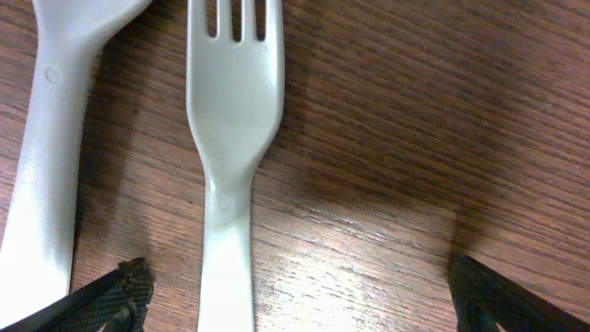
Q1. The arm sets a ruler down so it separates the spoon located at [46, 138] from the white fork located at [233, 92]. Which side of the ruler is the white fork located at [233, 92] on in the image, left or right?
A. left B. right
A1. B

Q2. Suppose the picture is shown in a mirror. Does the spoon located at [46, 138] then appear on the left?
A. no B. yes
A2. A

